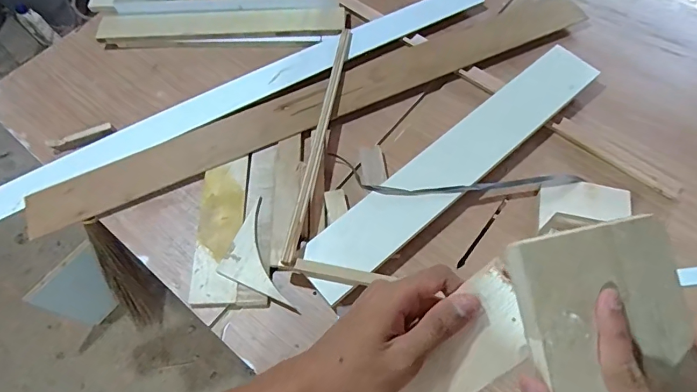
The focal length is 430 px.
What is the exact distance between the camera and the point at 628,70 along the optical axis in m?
0.93

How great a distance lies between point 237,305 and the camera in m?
0.72

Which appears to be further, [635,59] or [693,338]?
[635,59]

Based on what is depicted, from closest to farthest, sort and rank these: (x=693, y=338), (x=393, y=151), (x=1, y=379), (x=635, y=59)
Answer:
(x=693, y=338) → (x=393, y=151) → (x=635, y=59) → (x=1, y=379)

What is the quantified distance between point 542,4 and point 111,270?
136.3cm

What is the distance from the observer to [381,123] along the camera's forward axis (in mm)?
874

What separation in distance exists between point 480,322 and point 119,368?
4.745 feet

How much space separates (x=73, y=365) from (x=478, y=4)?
1589 mm

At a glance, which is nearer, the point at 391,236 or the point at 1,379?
the point at 391,236

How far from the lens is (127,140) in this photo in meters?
0.85

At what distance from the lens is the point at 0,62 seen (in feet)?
6.26

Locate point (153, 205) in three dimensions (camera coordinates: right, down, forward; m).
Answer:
(-0.369, 0.017, 0.804)

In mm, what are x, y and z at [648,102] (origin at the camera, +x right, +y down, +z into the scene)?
(613, -192, 892)

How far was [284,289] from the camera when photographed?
74.5 centimetres

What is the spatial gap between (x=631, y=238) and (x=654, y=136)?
2.466ft

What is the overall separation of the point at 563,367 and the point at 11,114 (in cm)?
107.7

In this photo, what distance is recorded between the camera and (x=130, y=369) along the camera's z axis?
1381mm

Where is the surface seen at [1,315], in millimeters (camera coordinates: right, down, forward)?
(-1201, 414, 1474)

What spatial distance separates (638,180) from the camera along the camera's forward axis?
0.81m

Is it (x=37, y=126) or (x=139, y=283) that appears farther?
(x=139, y=283)

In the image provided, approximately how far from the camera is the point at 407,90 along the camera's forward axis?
89.4 centimetres

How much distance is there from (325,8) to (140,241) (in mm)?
635

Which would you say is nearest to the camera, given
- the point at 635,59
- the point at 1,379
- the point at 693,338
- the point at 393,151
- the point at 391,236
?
the point at 693,338
